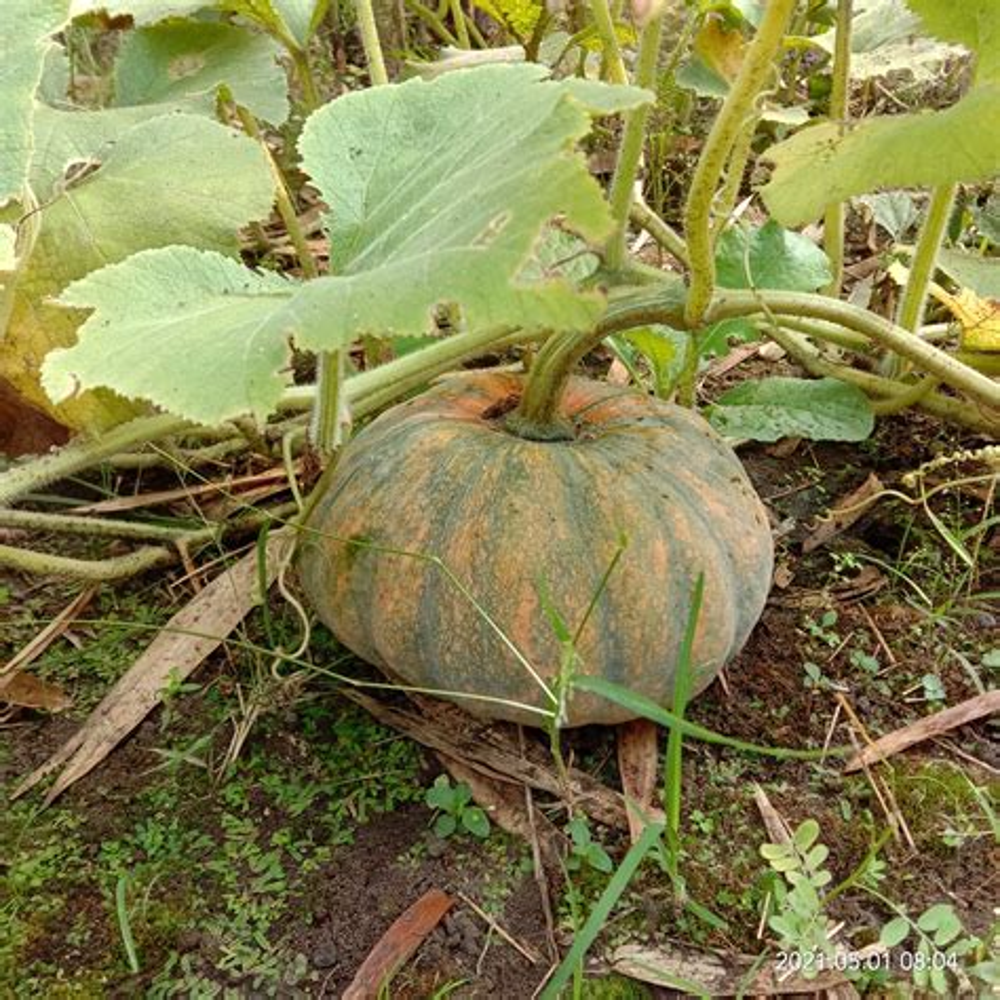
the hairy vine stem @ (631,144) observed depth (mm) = 912
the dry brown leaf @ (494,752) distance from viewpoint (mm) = 932
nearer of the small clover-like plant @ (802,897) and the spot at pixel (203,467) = small clover-like plant @ (802,897)
